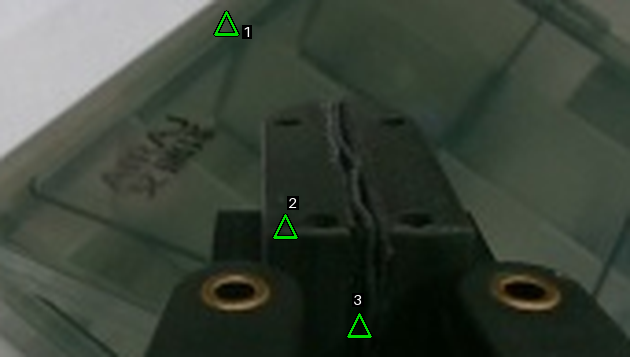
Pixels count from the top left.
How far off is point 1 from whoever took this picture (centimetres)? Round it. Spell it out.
twenty-two centimetres
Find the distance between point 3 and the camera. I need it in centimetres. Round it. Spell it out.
nine centimetres
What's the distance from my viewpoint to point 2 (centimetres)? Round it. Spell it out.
nine centimetres
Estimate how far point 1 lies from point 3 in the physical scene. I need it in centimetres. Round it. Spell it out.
fifteen centimetres
